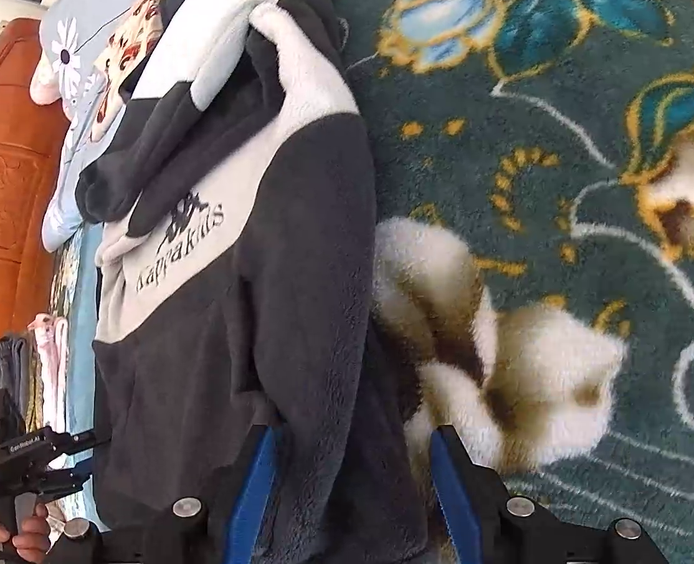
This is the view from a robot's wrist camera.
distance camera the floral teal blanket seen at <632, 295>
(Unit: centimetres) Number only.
8.5

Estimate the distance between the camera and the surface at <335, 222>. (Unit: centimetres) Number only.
13.3

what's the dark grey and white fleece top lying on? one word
Blanket

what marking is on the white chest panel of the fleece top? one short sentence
It has a dark logo with "Kappa kids" lettering under it.

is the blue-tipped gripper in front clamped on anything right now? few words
No, jaws are open

